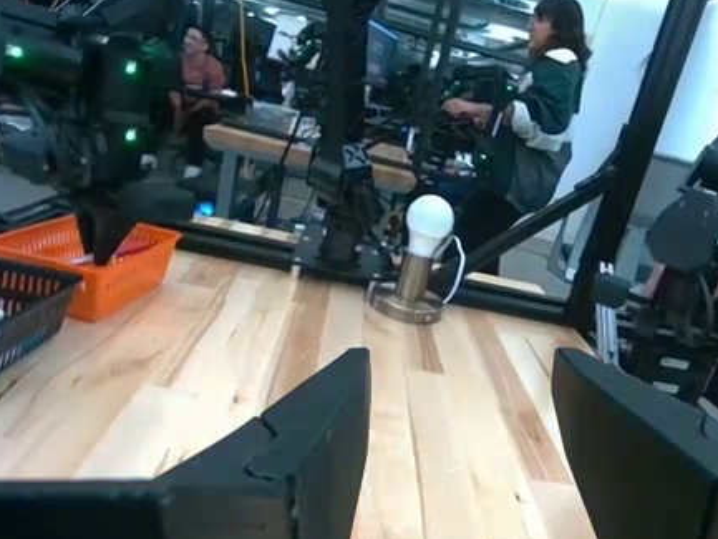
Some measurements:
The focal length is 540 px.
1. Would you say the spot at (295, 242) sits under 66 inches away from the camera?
yes
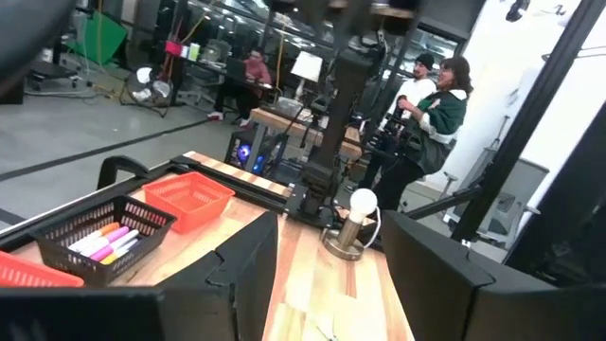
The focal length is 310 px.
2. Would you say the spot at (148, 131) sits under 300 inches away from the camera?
yes
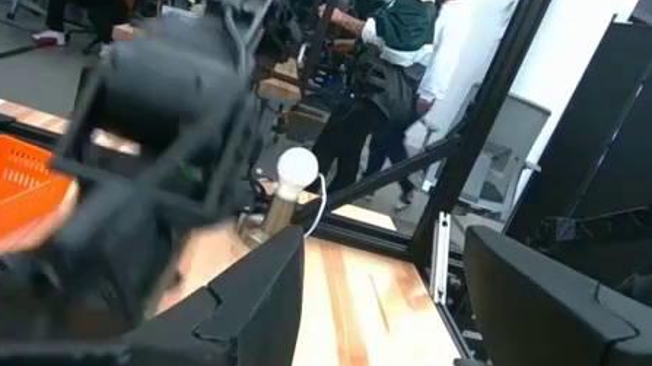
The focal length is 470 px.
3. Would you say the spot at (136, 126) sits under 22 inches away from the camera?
yes
